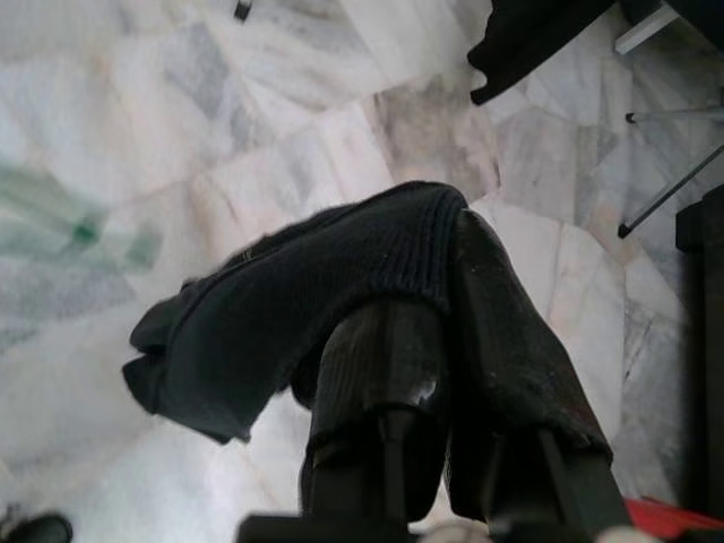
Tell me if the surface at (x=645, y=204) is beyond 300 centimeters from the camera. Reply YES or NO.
NO
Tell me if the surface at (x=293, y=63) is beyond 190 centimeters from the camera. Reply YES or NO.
NO
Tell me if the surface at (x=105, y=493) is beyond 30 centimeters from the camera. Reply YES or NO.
YES
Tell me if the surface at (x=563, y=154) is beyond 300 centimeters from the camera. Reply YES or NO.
NO
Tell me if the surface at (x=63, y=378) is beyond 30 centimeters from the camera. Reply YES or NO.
YES
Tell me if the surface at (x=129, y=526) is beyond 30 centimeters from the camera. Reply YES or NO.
YES
